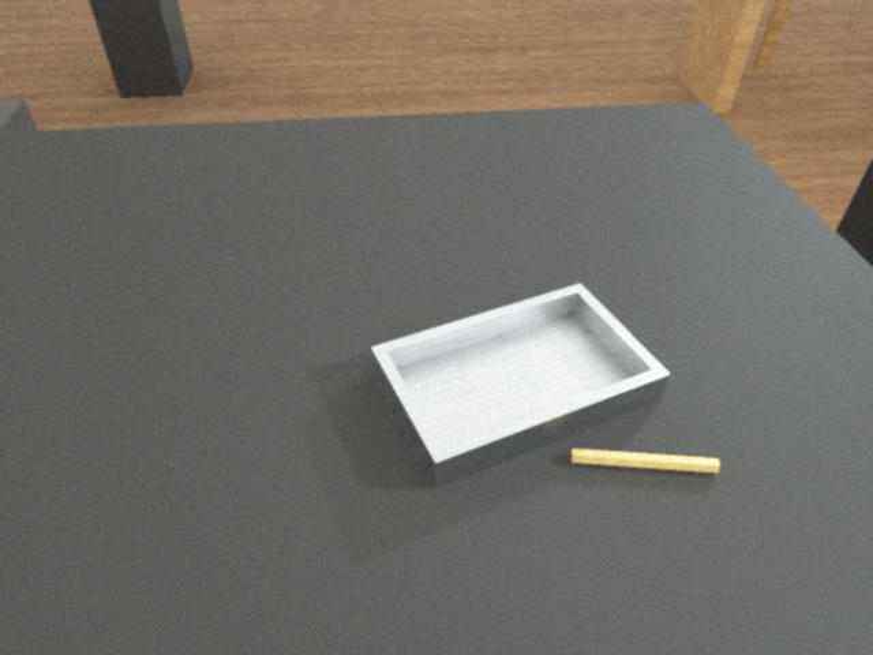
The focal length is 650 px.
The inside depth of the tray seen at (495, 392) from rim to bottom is 1.5cm.
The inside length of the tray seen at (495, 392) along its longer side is 12.6cm.
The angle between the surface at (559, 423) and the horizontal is 89°.
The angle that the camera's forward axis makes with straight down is 48°.
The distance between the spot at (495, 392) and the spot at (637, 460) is 8.2cm.
